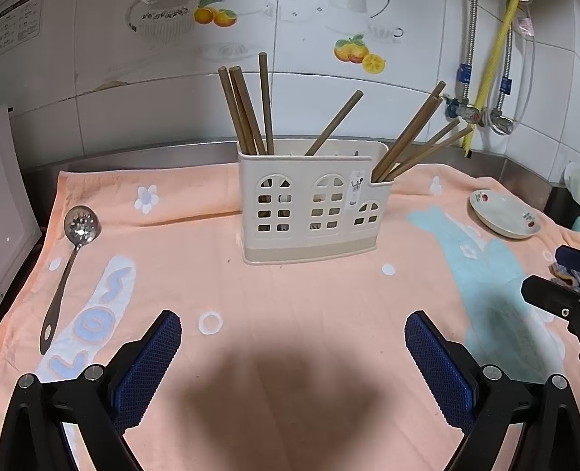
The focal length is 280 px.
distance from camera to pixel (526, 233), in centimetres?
It's about 42.7 cm away.
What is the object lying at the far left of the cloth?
A slotted metal spoon.
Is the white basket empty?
No, it has several brown sticks in it.
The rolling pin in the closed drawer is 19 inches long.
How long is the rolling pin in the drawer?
19 inches.
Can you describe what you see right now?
I see a counter covered with a peach patterned cloth, with a white basket of brown sticks, a slotted spoon and a plate on it, in front of a tiled wall with fruit pictures and pipes, and black gripper fingers in the foreground.
